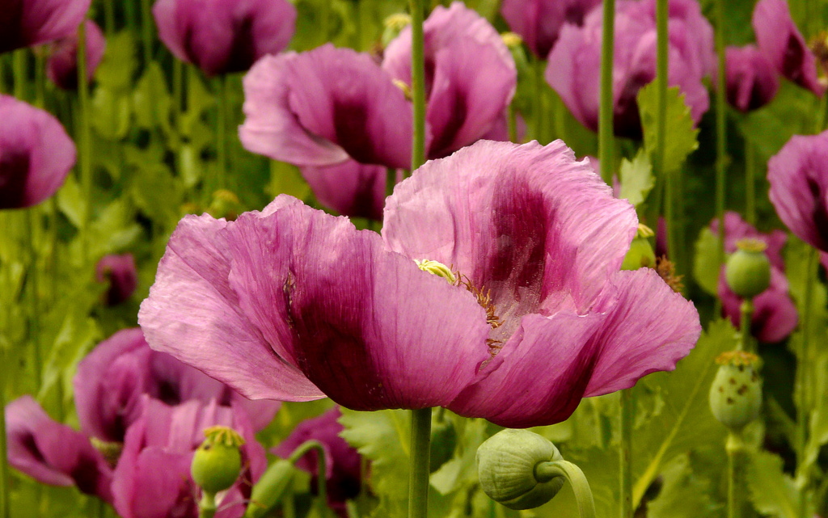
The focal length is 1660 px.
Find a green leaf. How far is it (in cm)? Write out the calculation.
Position in the image: (673, 128)
Edge pixels: (653, 81), (681, 166)
Span in pixels = √((681 − 653)² + (166 − 81)²) = 89 px
True span ≈ 2.5 cm
Depth = focal length × true span / span in pixels = 1660 × 2.5 / 89 = 46.6 cm
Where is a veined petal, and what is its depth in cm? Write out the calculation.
Position in the image: (355, 311)
Edge pixels: (226, 234), (475, 378)
Span in pixels = √((475 − 226)² + (378 − 234)²) = 288 px
True span ≈ 5.3 cm
Depth = focal length × true span / span in pixels = 1660 × 5.3 / 288 = 30.5 cm
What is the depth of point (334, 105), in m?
0.515
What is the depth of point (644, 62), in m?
0.544
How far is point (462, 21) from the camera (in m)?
0.554
